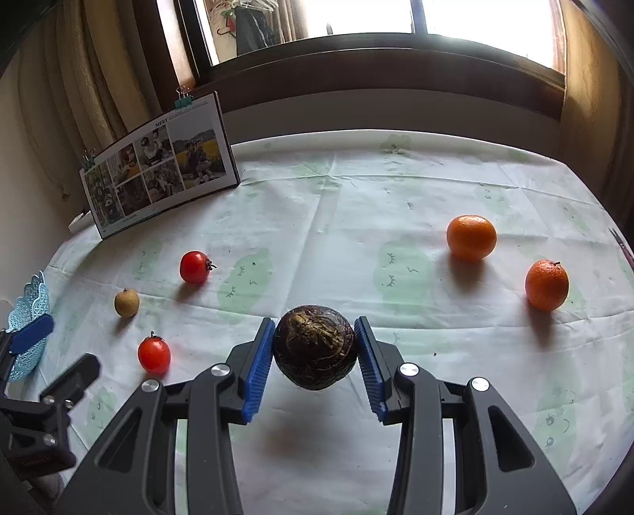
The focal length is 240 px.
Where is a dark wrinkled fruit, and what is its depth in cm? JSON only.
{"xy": [315, 346], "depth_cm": 9.9}
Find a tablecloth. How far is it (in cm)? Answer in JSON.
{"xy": [356, 205], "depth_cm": 23.2}
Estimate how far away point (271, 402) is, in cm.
12.2
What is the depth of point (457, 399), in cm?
6.2
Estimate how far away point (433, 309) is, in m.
0.144
